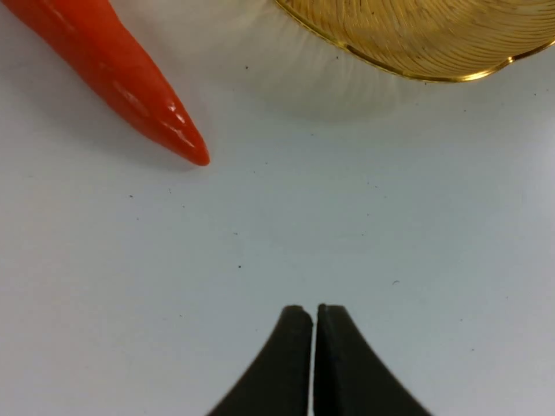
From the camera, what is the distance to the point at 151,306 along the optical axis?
0.782 ft

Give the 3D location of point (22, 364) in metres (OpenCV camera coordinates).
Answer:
(-0.104, 0.064, 0.219)

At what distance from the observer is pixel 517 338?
1.005ft

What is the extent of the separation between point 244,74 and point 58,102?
88 mm

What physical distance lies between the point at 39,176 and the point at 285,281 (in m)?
0.121

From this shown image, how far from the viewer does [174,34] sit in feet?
0.842

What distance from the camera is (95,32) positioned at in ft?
0.710

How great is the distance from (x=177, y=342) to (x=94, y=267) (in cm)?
5.0

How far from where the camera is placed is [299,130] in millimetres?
273

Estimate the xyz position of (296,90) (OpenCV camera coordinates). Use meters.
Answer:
(0.010, -0.062, 0.275)

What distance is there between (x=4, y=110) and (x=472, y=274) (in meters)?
0.254

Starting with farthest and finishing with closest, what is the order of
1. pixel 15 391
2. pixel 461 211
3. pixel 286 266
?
pixel 461 211 → pixel 286 266 → pixel 15 391

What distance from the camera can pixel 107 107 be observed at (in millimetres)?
242

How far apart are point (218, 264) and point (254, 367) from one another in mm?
165

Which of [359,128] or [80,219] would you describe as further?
[359,128]

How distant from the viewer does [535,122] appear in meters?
0.332

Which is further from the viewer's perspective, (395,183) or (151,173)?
(395,183)

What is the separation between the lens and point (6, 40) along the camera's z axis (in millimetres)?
232

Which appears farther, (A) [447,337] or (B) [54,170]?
(A) [447,337]

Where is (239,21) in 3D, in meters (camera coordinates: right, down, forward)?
(-0.019, -0.095, 0.269)

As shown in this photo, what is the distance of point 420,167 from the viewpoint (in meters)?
0.297

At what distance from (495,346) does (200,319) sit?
0.175m

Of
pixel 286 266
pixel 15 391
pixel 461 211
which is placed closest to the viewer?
pixel 15 391
